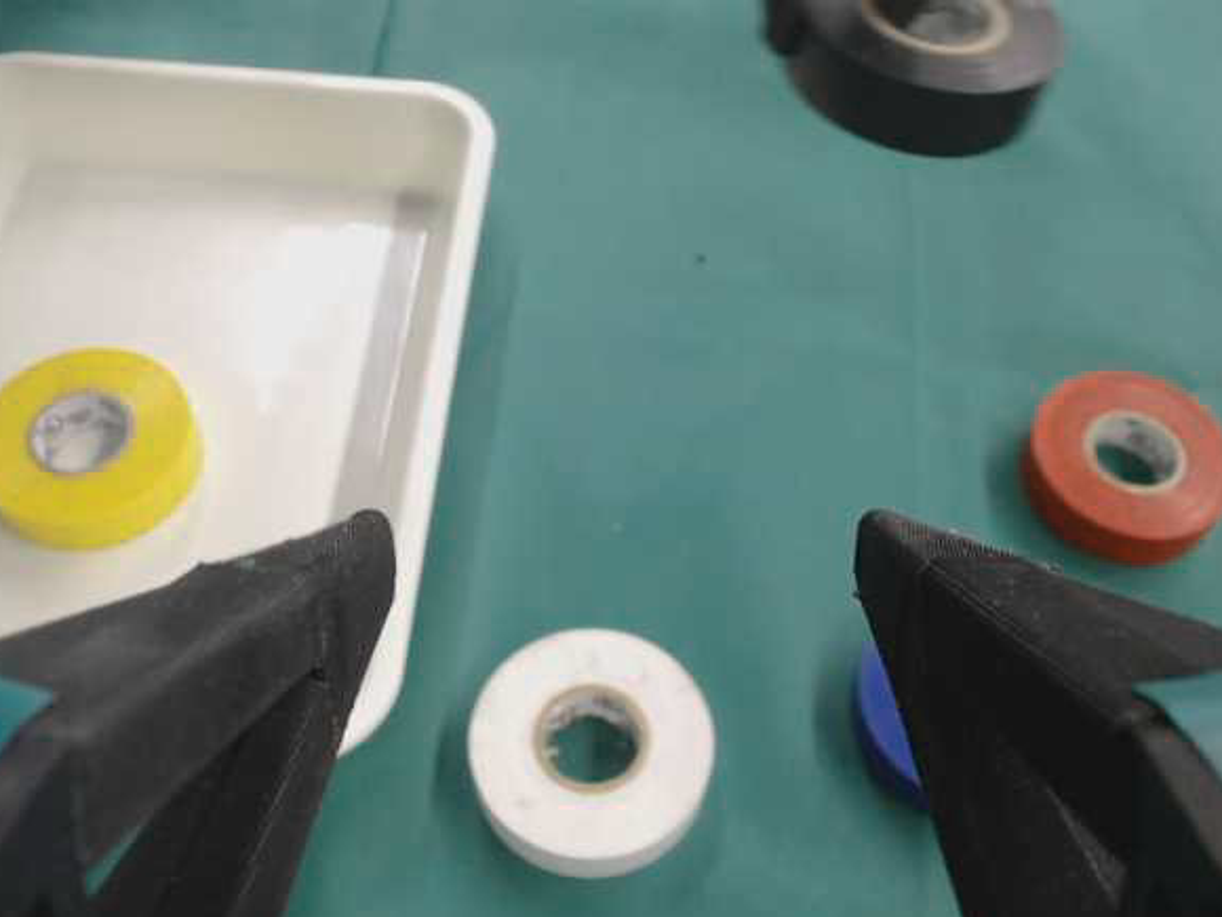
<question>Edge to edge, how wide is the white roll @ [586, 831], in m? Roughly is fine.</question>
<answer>0.08 m</answer>
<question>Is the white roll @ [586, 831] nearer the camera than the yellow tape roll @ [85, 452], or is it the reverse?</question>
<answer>the white roll</answer>
